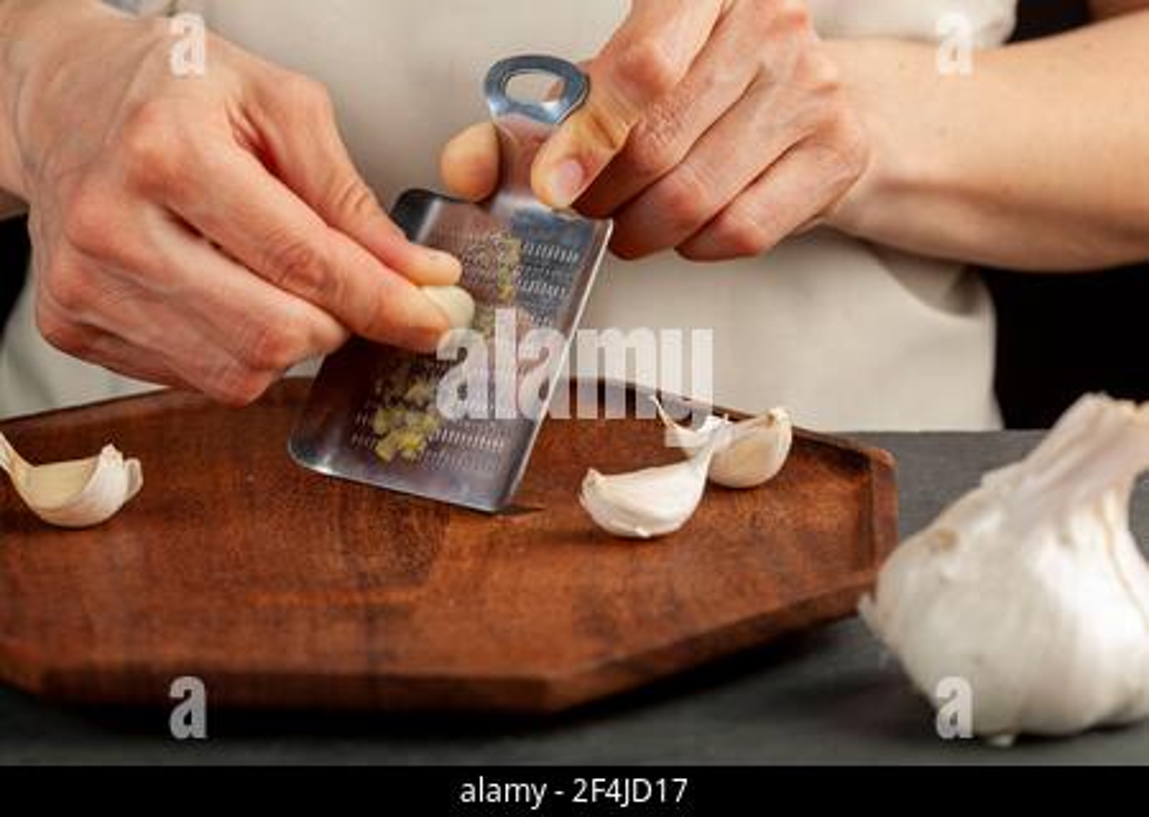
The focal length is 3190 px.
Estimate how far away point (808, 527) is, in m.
0.857
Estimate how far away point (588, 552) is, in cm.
83.3
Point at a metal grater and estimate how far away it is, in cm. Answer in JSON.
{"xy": [511, 302], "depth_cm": 87.9}
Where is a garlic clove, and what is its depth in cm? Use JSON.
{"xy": [739, 445], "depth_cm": 87.8}
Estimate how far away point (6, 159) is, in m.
0.965
